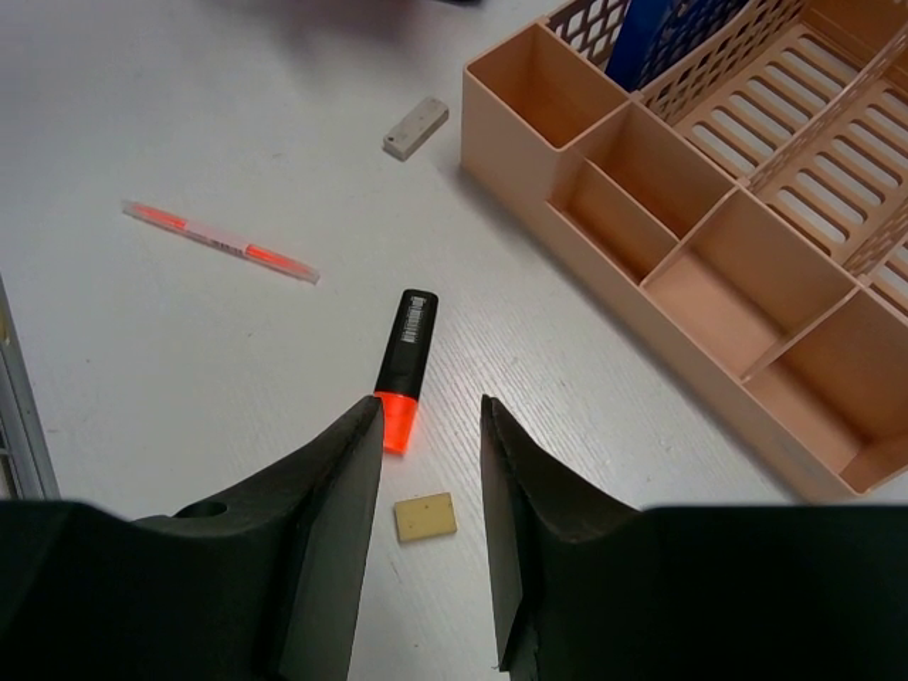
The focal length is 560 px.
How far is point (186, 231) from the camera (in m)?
0.383
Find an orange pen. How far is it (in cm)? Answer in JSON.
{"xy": [200, 233], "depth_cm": 38.0}
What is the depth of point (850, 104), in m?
0.432
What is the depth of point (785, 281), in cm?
31.6
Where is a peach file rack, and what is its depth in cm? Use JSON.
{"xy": [724, 202], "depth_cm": 30.3}
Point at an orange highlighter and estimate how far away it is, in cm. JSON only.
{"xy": [399, 383], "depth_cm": 33.4}
